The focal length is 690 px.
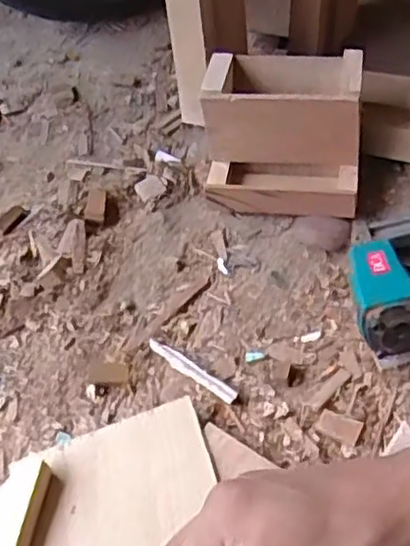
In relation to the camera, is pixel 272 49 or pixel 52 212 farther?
pixel 272 49

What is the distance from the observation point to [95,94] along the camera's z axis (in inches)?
37.80

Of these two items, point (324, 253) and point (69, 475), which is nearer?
point (69, 475)

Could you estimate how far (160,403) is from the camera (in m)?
0.670

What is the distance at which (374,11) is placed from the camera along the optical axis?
0.964 m

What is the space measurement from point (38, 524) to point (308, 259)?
349mm

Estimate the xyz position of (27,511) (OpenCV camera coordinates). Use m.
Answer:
(-0.142, 0.192, 0.603)

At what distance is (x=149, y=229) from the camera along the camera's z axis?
806 millimetres

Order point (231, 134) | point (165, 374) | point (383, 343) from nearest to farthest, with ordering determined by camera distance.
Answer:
point (383, 343), point (165, 374), point (231, 134)

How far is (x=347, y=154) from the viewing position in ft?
2.437

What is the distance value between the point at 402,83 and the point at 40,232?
0.465m

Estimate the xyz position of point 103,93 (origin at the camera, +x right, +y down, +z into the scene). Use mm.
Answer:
(-140, -252, 961)

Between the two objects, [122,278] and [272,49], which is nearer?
[122,278]

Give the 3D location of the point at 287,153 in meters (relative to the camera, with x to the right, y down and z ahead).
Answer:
(0.094, -0.136, 0.765)

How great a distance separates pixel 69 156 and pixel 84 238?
0.155 metres

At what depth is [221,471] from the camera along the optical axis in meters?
0.602

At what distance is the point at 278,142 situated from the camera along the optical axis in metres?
0.755

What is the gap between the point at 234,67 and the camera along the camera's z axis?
758 millimetres

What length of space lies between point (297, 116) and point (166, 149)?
0.738ft

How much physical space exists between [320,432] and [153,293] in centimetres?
24.2

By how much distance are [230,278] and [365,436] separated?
0.223 metres

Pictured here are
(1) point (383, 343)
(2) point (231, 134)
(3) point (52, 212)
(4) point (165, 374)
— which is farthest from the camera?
(3) point (52, 212)

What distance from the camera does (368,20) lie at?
3.158ft
